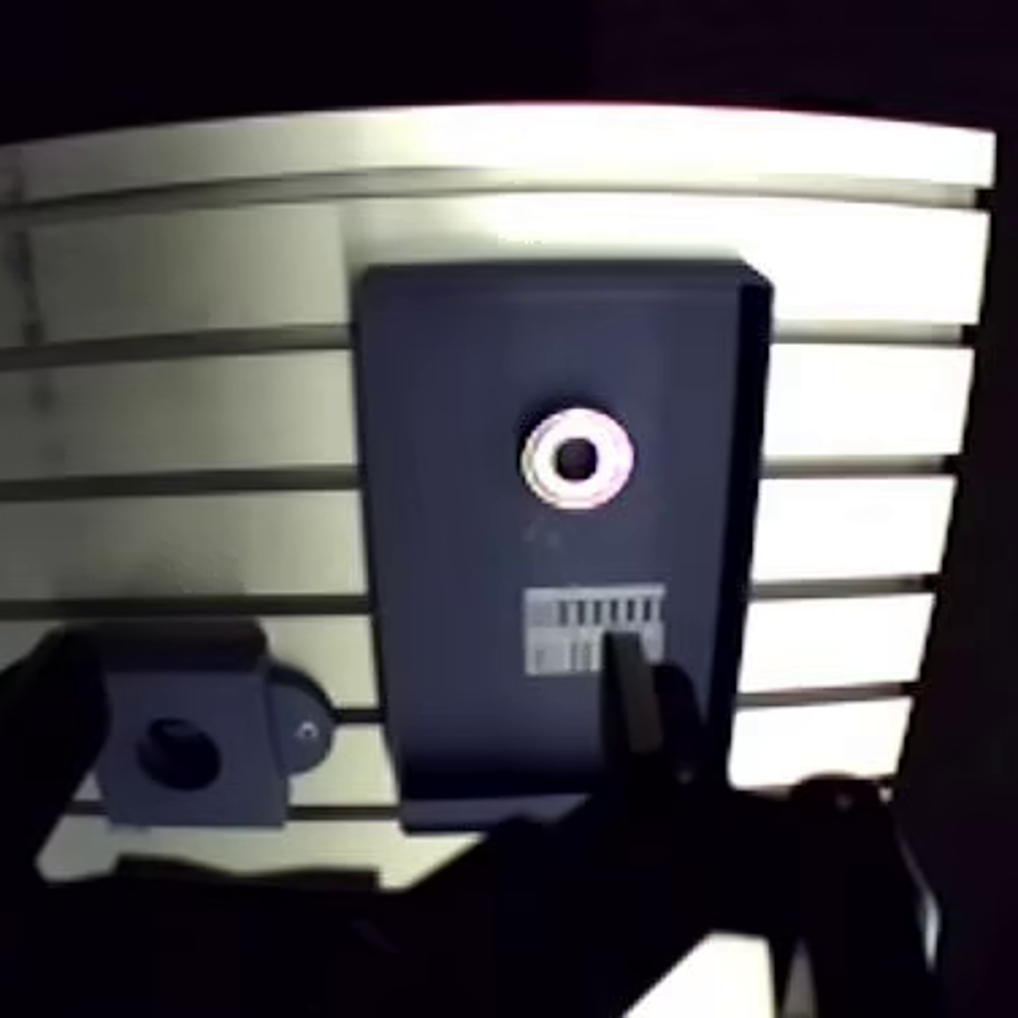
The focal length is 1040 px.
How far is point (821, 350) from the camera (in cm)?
34.2
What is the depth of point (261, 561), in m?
0.36
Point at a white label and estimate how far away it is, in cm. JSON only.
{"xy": [569, 613], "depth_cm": 37.3}
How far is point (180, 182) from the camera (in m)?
0.30
